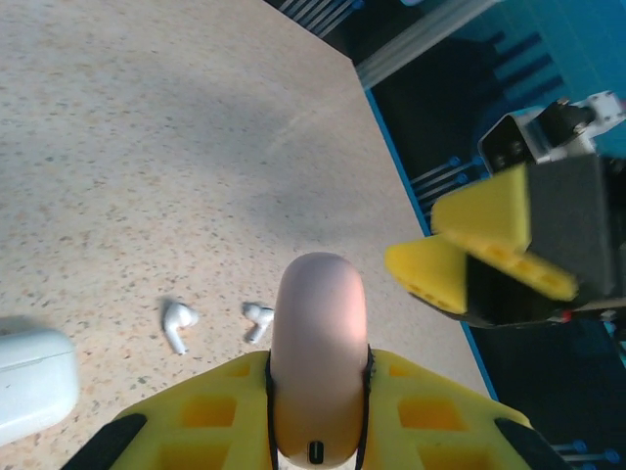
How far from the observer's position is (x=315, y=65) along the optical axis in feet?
2.016

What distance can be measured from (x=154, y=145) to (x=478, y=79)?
0.635m

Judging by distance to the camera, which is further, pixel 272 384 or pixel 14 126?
pixel 14 126

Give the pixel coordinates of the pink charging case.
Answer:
(318, 324)

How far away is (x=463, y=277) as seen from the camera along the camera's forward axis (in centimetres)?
24.9

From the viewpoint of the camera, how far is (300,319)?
0.250 ft

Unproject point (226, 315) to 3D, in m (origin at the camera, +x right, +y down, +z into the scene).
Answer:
(-0.065, 0.061, 0.286)

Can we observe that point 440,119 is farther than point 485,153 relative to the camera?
Yes

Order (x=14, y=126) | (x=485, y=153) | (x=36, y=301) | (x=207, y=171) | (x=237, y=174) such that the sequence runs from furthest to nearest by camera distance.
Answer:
(x=237, y=174)
(x=207, y=171)
(x=485, y=153)
(x=14, y=126)
(x=36, y=301)

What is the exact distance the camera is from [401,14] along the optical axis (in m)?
0.693

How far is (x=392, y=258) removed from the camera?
24.9 centimetres

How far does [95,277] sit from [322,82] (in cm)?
49.0

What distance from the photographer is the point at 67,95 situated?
0.253 metres

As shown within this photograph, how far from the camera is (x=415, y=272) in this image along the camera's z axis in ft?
0.812

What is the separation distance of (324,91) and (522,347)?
56.1cm

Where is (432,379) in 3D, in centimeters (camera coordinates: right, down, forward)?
(2.4, 2.9, 7.6)

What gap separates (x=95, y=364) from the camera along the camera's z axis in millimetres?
205

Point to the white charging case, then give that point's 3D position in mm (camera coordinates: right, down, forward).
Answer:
(34,383), at (-121, 65, 164)

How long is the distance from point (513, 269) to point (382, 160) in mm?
544

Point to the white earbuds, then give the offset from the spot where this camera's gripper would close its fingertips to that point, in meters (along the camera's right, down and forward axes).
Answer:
[177, 323], offset (-0.087, 0.022, 0.149)
